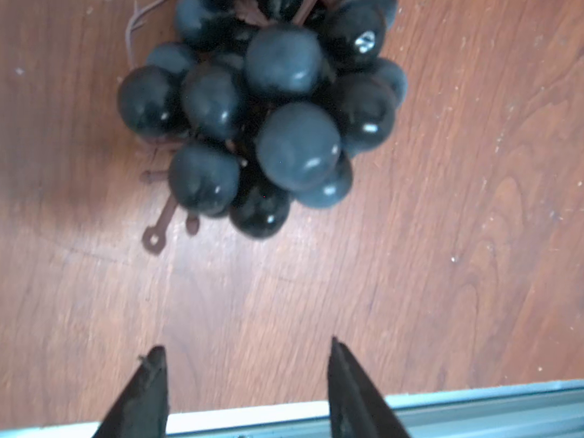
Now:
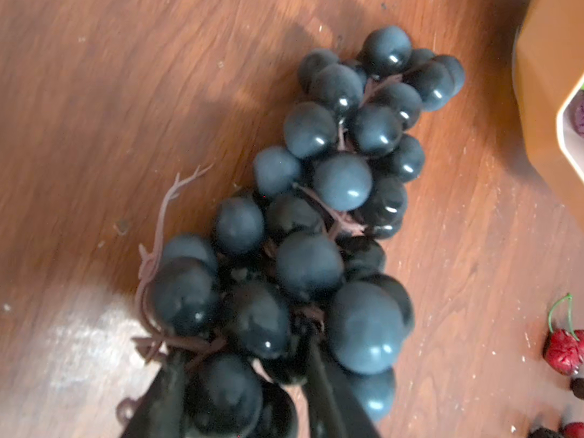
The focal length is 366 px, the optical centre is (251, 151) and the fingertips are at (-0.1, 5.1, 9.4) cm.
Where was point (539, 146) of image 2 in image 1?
out of view
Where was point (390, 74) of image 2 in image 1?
out of view
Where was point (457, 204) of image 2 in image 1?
out of view
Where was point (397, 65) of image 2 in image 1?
out of view
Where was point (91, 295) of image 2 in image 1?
[92, 62]
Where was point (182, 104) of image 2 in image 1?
out of view
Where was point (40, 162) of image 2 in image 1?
out of view
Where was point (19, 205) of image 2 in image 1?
out of view
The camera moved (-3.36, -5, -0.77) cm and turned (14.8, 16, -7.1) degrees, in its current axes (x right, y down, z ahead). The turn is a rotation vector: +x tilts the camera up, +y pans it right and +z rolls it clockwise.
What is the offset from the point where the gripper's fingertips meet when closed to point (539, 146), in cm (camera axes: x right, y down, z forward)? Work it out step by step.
In image 1: out of view, so can't triangulate
Depth: about 20.0 cm
Right of the camera = (x - centre x) * depth / focal length = (539 - 251) * 20.0 / 366 = 15.7 cm
Down from the camera = (y - centre y) * depth / focal length = (146 - 151) * 20.0 / 366 = -0.3 cm
From the fingertips = (right, down, depth) - fingertips = (15.7, -0.3, 20.0) - (-0.1, 5.1, 9.4) = (15.8, -5.4, 10.6) cm
Between the fingers? no
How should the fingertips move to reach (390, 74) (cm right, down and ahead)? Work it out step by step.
In image 1: out of view, so can't triangulate
Depth: about 14.5 cm
Right of the camera: about 5.5 cm
Down from the camera: about -2.9 cm
From the fingertips = (right, down, depth) - fingertips = (5.5, -2.9, 14.5) - (-0.1, 5.1, 9.4) = (5.6, -8.0, 5.1) cm
Between the fingers? no
